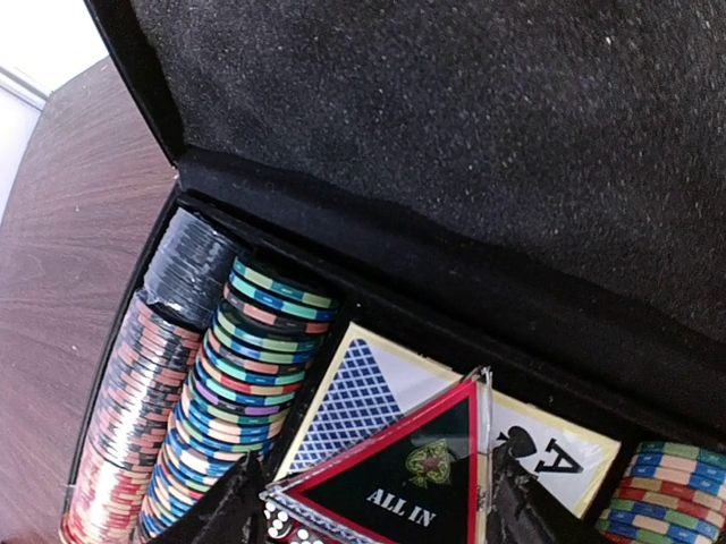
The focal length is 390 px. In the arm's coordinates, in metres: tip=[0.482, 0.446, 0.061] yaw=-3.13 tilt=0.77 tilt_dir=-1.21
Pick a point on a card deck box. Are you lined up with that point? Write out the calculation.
Card deck box: pixel (361, 399)
Spot straight below the gripper: (384, 469)
Offset right in the image ≈ -0.008 m
Offset up in the image ≈ 0.020 m
Image right, in the arm's axes = (cos(yaw), sin(yaw)) = (cos(-3.13), sin(-3.13)) = (-1.000, -0.012)
Image up, in the arm's axes = (-sin(yaw), cos(yaw)) = (0.012, -1.000)
Move = offset right × image right + offset up × image up = -0.008 × (-1.000, -0.012) + 0.020 × (0.012, -1.000) = (0.008, -0.020) m
Goal = tip + move = (0.482, 0.446) + (0.008, -0.020) = (0.490, 0.426) m
Distance to move = √(0.008² + (-0.020)²) = 0.022 m
Lined up (within 0.02 m)? 0.022 ≥ 0.02, so no
